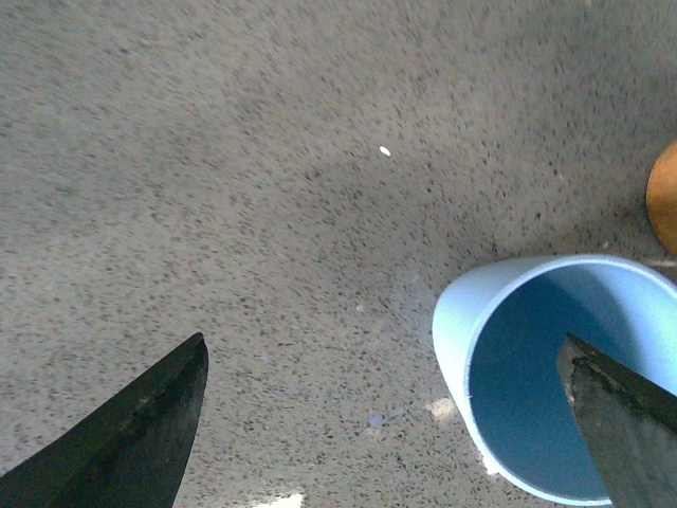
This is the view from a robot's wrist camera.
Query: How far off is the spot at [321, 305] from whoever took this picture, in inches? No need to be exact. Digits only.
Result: 9
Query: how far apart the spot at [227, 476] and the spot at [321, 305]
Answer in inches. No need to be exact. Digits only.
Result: 4
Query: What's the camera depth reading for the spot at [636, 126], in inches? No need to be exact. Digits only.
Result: 9
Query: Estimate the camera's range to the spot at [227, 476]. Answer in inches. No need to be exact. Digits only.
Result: 9
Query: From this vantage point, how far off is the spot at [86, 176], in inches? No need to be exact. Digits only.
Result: 9
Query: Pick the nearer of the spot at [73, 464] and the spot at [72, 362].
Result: spot at [73, 464]
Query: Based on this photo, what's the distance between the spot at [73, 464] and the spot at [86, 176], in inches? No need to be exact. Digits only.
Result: 8
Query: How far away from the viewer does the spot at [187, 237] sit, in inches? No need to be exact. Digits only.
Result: 9
